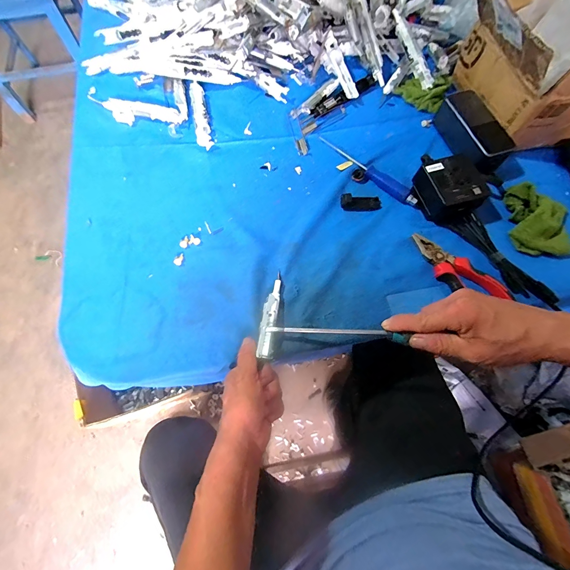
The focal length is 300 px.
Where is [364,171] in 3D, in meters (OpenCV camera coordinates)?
(0.124, -0.178, 0.465)

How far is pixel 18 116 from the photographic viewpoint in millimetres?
1298

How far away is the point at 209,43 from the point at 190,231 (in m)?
0.347

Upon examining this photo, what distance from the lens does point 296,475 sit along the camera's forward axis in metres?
0.878

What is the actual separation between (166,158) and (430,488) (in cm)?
62.0

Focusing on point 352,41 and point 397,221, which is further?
point 352,41

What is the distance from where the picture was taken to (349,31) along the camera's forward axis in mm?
513

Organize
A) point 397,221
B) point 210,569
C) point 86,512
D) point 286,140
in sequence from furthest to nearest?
point 86,512 → point 286,140 → point 397,221 → point 210,569

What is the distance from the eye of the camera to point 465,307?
278 mm

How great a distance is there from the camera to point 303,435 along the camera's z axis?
0.918 metres

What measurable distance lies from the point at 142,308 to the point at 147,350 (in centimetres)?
5.9

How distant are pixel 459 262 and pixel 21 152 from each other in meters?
1.681

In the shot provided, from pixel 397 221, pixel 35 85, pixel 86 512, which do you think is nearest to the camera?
pixel 397 221

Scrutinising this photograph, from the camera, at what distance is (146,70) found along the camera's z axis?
53.8 centimetres

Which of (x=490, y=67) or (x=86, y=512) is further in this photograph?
(x=86, y=512)

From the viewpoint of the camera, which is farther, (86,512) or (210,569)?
(86,512)

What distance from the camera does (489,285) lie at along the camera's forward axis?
39.4cm

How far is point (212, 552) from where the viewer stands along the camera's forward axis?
0.808ft

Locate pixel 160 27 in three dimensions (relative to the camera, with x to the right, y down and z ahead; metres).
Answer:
(-0.223, -0.461, 0.533)

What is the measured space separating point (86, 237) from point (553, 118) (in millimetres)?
692

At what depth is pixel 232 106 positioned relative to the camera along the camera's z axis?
0.524m

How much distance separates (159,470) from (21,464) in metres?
0.765

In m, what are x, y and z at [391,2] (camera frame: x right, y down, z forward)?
(0.190, -0.505, 0.533)
